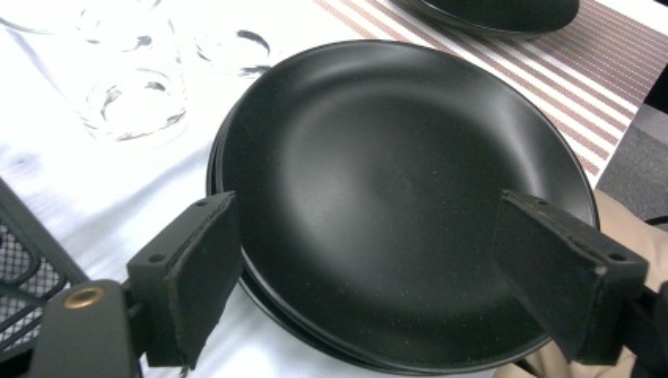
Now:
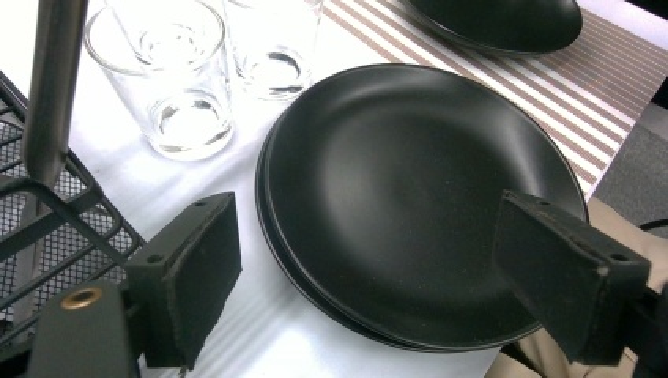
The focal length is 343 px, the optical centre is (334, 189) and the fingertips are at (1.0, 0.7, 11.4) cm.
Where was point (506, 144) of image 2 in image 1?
[501, 129]
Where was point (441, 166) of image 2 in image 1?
[428, 153]
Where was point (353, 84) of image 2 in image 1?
[326, 61]
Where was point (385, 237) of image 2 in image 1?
[361, 235]
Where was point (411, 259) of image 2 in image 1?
[392, 261]
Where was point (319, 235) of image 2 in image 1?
[281, 234]
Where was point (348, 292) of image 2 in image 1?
[313, 303]
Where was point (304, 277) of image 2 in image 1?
[261, 289]
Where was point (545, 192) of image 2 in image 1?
[546, 183]
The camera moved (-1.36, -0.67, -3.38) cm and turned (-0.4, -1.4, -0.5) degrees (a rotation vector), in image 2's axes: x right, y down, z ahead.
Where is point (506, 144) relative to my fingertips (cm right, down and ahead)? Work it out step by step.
Same point in image 1: (501, 129)
Lens distortion: small
Corrected for the turn = (501, 129) rotated by (0.4, 1.4, 0.5) degrees = (512, 127)
Shift in y = 127 - 144 = -17 px
Pixels from centre = 127 - 189 = -62 px
Depth = (focal length * move down - pixels from centre * move ahead) / shift = (343 * (-0.67) - (-62) * (-3.38)) / (-17) = (-229.81 - 209.56) / (-17) = -439.37 / (-17) = 25.8 cm
Right of the camera = (x - centre x) * depth / focal length = (506 - 334) * 25.8 / 343 = 12.9 cm
Down from the camera = (y - centre y) * depth / focal length = (144 - 189) * 25.8 / 343 = -3.4 cm
Offset = (right, down, depth) - fingertips = (12.9, -3.4, 25.8) - (1.0, 0.7, 11.4) = (11.9, -4.1, 14.4) cm
Is that point where the fingertips would close? no
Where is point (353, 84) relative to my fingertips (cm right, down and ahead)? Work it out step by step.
Same point in image 1: (326, 61)
Lens distortion: small
Corrected for the turn = (326, 61) rotated by (0.4, 1.4, 0.5) degrees = (336, 58)
Shift in y = 58 - 84 = -26 px
Pixels from centre = 58 - 189 = -131 px
Depth = (focal length * move down - pixels from centre * move ahead) / shift = (343 * (-0.67) - (-131) * (-3.38)) / (-26) = (-229.81 - 442.78) / (-26) = -672.59 / (-26) = 25.9 cm
Right of the camera = (x - centre x) * depth / focal length = (353 - 334) * 25.9 / 343 = 1.4 cm
Down from the camera = (y - centre y) * depth / focal length = (84 - 189) * 25.9 / 343 = -7.9 cm
Offset = (right, down, depth) - fingertips = (1.4, -7.9, 25.9) - (1.0, 0.7, 11.4) = (0.4, -8.6, 14.5) cm
Is that point where the fingertips would close? no
